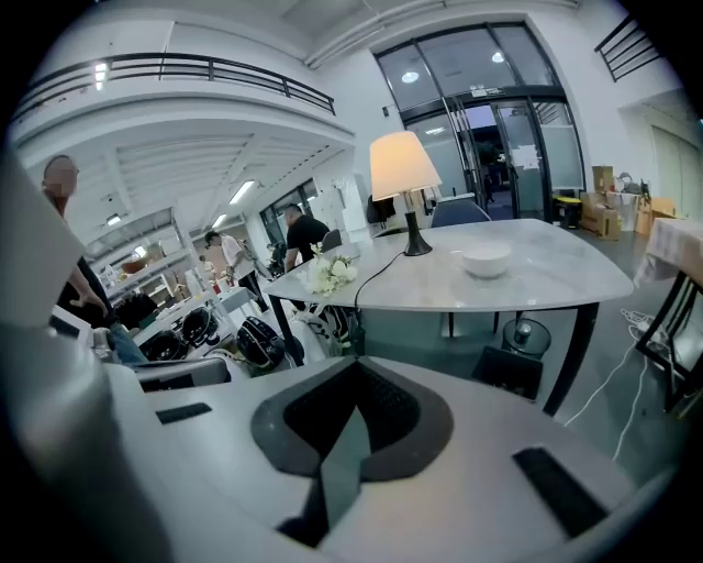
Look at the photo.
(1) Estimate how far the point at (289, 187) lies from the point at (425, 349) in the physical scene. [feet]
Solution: About 17 ft.
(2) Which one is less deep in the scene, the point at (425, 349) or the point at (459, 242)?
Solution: The point at (459, 242).
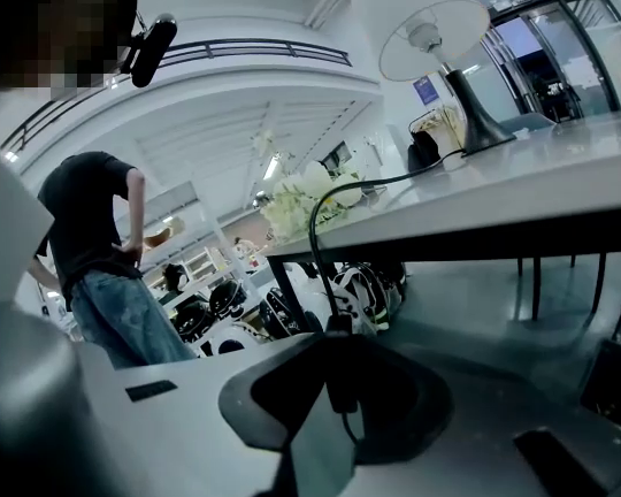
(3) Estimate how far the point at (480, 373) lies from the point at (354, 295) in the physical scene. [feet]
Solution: About 2 ft.
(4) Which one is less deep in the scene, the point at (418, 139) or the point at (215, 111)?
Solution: The point at (215, 111).
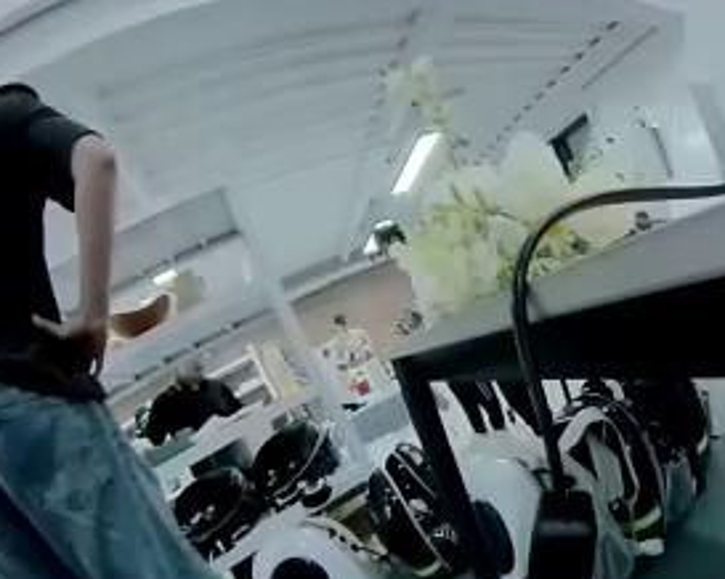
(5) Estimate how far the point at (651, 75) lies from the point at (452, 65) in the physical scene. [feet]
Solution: About 6 ft.
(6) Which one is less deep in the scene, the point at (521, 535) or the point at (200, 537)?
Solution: The point at (521, 535).
